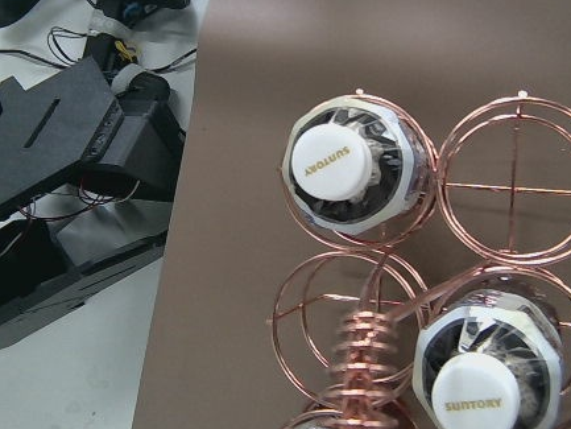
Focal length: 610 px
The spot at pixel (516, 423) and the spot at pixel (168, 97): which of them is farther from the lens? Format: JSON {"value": "spot at pixel (168, 97)"}
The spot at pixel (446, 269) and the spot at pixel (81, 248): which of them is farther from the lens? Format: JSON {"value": "spot at pixel (81, 248)"}
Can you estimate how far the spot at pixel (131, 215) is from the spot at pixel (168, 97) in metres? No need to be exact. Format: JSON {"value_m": 0.12}
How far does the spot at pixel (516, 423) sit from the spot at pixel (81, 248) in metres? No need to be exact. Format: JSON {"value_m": 0.49}
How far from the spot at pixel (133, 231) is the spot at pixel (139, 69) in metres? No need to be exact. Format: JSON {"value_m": 0.16}
